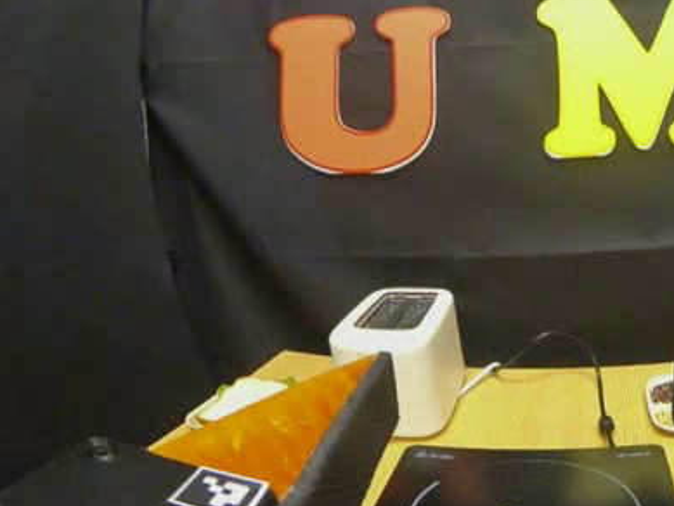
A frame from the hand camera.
Q: Need the farther of point (x=101, y=198) and point (x=645, y=163) from the camera.
A: point (x=101, y=198)
Q: Which is nearer in depth, point (x=264, y=489) or point (x=425, y=2)?
A: point (x=264, y=489)
Q: Tell me the distance from the viewpoint to point (x=241, y=47). Give it in inches.
A: approximately 37.2 in
Q: What depth does the camera see point (x=215, y=200) at, in inches?
A: approximately 40.3 in
Q: what's the real distance point (x=241, y=47) to point (x=215, y=200)
Give it in inches.
A: approximately 12.4 in
